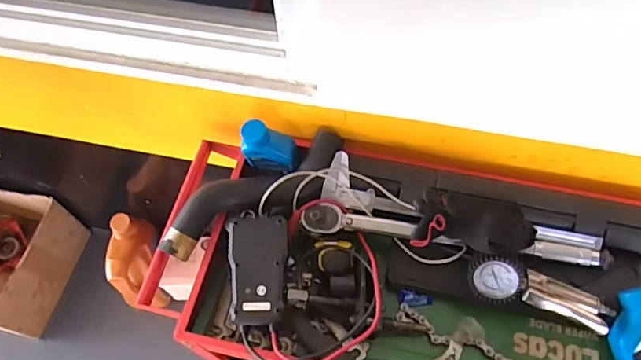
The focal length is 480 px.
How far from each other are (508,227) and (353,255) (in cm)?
21.7

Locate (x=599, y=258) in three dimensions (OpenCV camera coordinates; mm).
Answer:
(393, 111, 680)

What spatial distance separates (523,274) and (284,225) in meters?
0.34

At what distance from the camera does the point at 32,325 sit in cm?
134.2

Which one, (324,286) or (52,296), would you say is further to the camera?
(52,296)

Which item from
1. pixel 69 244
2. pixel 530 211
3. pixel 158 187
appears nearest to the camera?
pixel 530 211

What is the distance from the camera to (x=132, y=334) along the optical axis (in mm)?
1481

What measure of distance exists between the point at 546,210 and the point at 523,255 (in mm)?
74

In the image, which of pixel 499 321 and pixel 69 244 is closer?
pixel 499 321

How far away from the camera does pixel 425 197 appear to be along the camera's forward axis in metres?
0.69

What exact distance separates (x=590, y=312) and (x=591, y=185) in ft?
0.65

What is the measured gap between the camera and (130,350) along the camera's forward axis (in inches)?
57.95

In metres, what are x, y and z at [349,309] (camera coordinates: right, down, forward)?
(0.042, 0.182, 0.679)

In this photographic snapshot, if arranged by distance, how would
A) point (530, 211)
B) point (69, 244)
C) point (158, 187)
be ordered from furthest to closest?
point (69, 244) → point (158, 187) → point (530, 211)

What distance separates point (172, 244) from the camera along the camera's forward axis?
2.211ft

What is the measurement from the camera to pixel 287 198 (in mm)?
705

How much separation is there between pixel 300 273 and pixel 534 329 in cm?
35.0

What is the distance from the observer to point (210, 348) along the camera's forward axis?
2.200 feet

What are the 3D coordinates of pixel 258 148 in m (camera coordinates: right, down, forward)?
(-0.092, -0.047, 0.717)

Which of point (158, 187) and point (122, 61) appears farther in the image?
point (158, 187)

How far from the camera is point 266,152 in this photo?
0.72 meters

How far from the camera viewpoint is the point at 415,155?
30.06 inches

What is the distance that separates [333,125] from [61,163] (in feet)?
3.43
